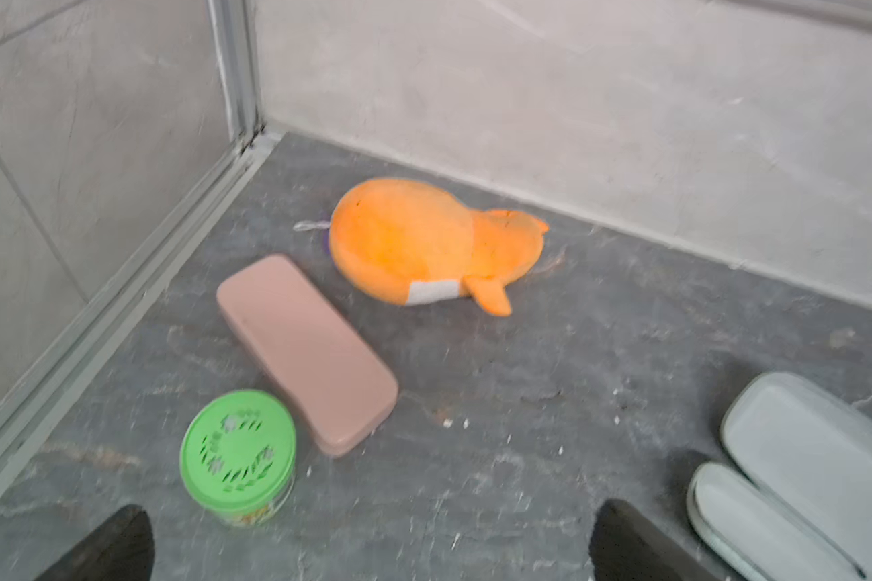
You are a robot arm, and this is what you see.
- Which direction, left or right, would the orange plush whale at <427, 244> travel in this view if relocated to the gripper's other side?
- left
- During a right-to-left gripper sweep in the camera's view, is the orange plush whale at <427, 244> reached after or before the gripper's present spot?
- before
